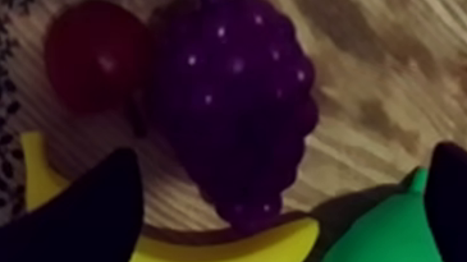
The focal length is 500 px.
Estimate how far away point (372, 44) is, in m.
0.266
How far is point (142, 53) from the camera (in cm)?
20.6
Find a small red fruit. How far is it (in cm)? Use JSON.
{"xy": [99, 42], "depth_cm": 19.7}
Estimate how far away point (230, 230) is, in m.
0.256
